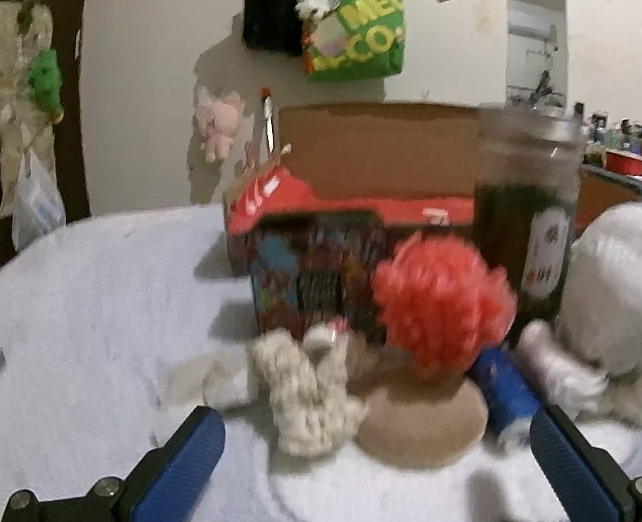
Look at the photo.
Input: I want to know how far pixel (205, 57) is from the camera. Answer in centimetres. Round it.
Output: Approx. 121 centimetres.
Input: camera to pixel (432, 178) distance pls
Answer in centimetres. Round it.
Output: Approx. 49 centimetres.
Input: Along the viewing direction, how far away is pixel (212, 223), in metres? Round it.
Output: Approx. 0.44 metres.
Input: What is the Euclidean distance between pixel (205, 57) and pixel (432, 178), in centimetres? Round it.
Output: Approx. 115 centimetres.
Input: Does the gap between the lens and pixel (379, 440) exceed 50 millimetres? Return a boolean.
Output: True
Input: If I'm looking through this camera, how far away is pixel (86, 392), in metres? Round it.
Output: Approx. 0.16 metres.
